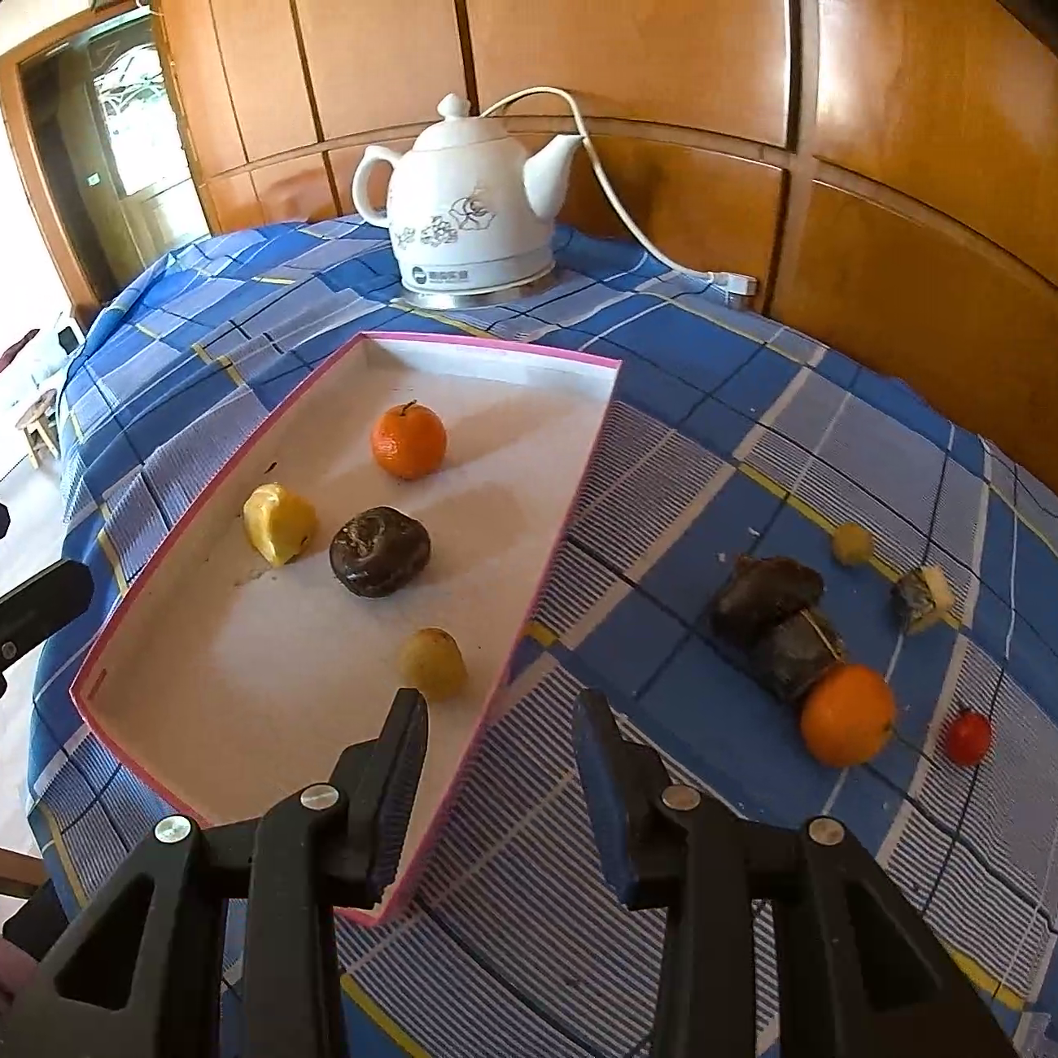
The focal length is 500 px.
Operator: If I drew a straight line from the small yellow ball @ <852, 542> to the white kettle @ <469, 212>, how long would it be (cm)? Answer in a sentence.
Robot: As the crow flies, the small yellow ball @ <852, 542> to the white kettle @ <469, 212> is 35.8 cm.
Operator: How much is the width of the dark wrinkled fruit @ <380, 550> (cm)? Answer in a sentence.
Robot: The estimated width of the dark wrinkled fruit @ <380, 550> is 4.2 cm.
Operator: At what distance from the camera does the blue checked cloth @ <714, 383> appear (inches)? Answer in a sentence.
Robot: From the lens, the blue checked cloth @ <714, 383> is about 12.1 in away.
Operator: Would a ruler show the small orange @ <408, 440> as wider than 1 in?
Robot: Yes
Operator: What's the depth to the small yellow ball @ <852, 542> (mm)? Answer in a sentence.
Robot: The small yellow ball @ <852, 542> has a depth from the camera of 210 mm.
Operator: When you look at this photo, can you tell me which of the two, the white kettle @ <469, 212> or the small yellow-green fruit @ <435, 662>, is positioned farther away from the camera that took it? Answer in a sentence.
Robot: Between the white kettle @ <469, 212> and the small yellow-green fruit @ <435, 662>, the object deeper in the scene is the white kettle.
